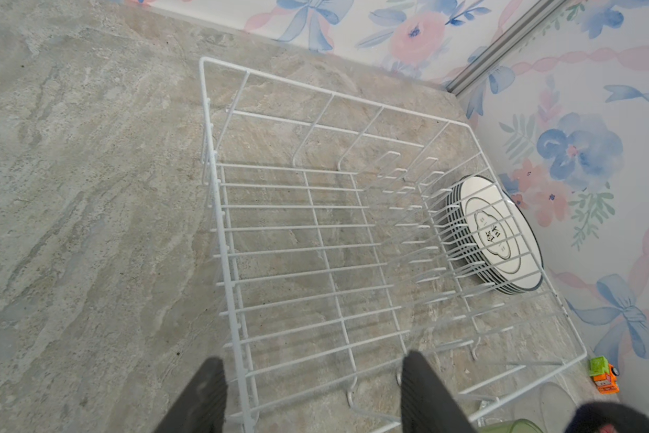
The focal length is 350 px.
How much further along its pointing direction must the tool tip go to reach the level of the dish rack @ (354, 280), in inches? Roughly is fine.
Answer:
about 11 in
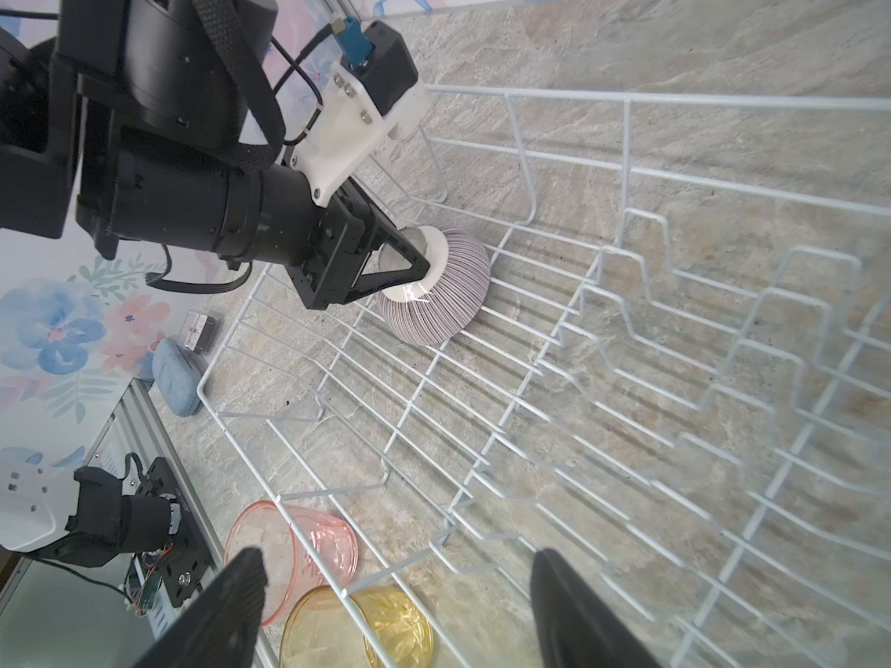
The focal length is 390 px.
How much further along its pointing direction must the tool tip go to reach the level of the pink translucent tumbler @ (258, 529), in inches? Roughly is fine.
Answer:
about 10 in
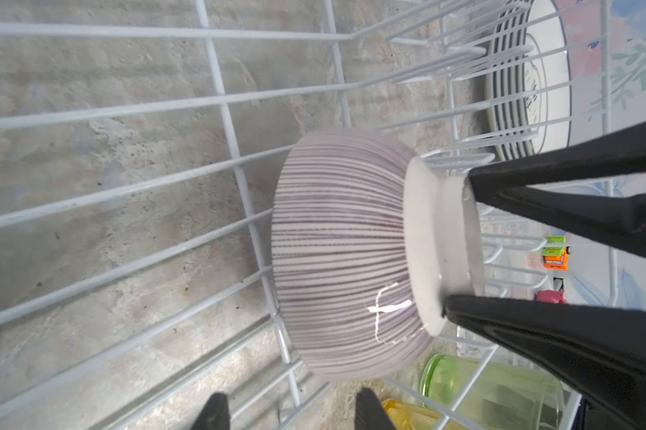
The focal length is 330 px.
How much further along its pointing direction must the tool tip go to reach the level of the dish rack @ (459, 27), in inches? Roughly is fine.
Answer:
about 13 in
